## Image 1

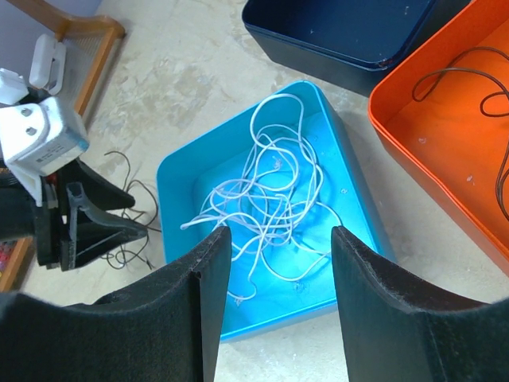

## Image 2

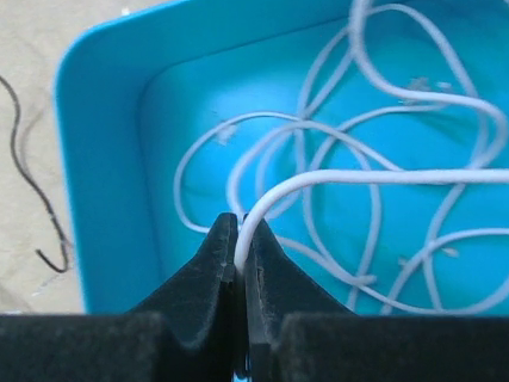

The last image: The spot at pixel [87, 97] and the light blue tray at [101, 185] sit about 3.0cm from each other.
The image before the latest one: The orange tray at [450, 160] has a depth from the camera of 26.3cm.
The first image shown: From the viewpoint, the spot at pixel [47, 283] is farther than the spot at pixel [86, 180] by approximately 15.8cm.
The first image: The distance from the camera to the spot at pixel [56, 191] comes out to 29.7cm.
